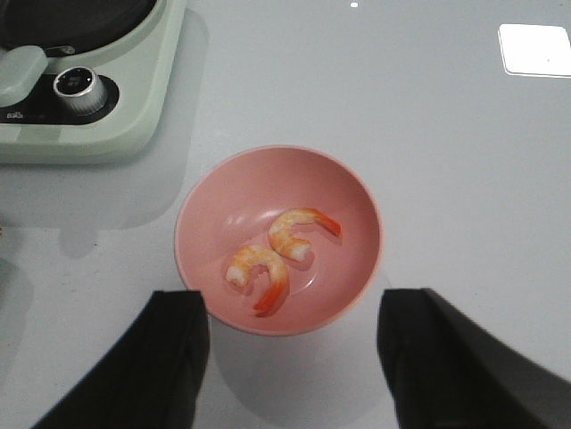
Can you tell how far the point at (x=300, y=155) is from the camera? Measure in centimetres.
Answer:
Around 32.6 centimetres
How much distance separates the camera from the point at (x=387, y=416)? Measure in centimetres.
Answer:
Around 28.6 centimetres
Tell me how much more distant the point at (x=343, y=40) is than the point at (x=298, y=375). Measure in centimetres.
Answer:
Around 15.9 centimetres
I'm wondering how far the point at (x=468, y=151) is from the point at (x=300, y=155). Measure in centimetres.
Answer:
Around 16.2 centimetres
